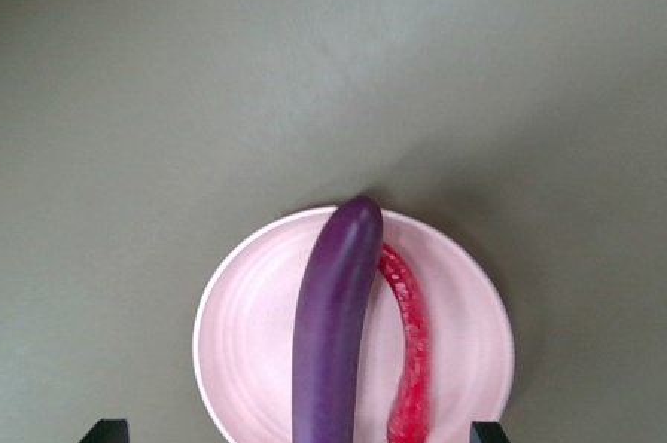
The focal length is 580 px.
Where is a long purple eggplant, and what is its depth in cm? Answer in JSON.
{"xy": [341, 265], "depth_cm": 30.5}
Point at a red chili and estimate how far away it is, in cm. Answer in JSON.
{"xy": [408, 428], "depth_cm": 36.4}
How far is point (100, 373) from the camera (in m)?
0.402
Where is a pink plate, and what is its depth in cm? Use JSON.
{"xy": [246, 312], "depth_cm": 37.5}
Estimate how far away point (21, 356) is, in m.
0.405
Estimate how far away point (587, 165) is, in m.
0.344
